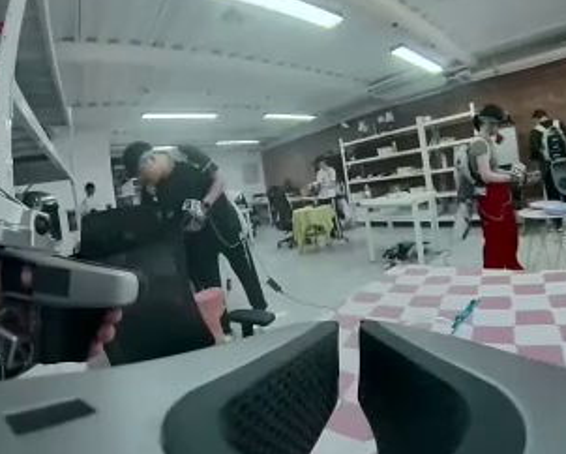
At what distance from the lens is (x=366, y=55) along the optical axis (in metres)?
3.530

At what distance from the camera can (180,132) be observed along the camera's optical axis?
535.8 cm

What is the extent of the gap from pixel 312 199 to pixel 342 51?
246.6 cm

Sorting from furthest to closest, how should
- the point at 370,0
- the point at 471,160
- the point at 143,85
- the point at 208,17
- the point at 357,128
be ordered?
the point at 357,128 → the point at 143,85 → the point at 208,17 → the point at 370,0 → the point at 471,160

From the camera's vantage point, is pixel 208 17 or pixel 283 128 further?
pixel 283 128

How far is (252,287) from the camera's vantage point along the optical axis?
222.1cm

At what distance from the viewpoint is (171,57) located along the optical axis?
301.5 centimetres

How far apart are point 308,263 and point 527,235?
2969 millimetres

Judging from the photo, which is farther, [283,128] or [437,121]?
[283,128]

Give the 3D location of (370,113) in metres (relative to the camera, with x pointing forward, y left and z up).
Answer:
(4.980, -1.639, 2.192)

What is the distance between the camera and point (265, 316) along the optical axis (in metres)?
1.146

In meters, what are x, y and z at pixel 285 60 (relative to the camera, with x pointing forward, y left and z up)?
(3.653, 0.040, 2.354)

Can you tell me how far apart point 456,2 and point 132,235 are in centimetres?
361.0

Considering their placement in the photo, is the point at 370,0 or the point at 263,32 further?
the point at 263,32

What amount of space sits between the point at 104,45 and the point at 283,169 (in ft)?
12.086

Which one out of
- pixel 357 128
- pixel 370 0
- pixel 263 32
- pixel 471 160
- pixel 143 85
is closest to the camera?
pixel 471 160

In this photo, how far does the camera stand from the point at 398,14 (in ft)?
7.411

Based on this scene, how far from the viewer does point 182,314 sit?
48.14 inches

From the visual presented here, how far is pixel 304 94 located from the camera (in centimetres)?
484.2

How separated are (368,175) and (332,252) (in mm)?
1963

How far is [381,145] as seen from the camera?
195.95 inches

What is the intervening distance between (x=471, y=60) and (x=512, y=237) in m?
3.505

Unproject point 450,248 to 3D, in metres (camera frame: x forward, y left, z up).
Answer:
(3.284, -2.158, -0.340)
